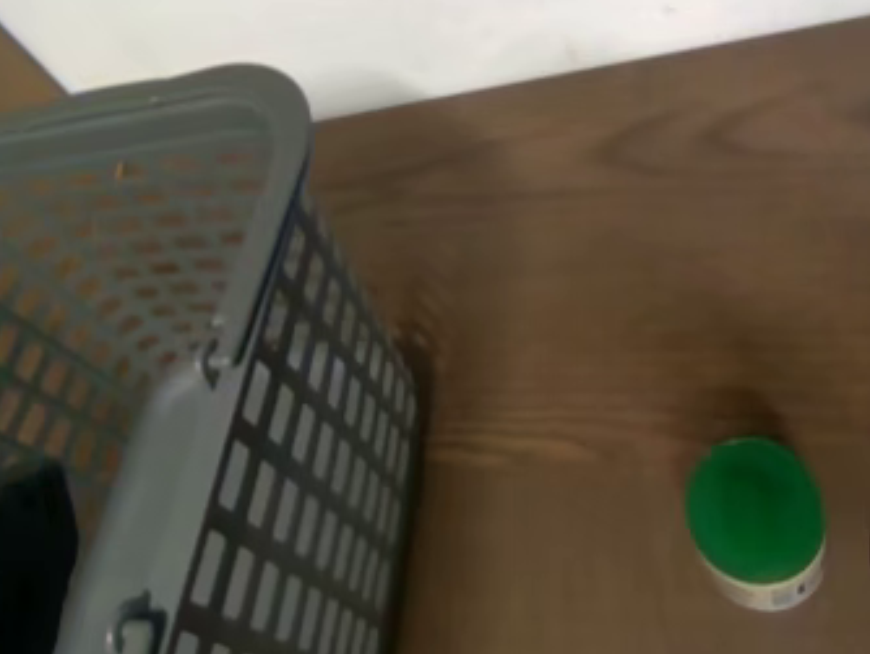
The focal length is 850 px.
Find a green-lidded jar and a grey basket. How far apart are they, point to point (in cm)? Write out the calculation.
Green-lidded jar: at (754, 493), depth ≈ 41.6 cm
Grey basket: at (87, 306), depth ≈ 58.2 cm
Gap across the image ≈ 41.0 cm
Depth gap = 58.2 - 41.6 = 16.6 cm
Distance = √(gap across the image² + depth gap²) = √(41.0² + 16.6²) = 44.2 cm
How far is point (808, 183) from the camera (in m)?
0.600
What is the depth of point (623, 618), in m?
0.476
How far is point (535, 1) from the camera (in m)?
0.691
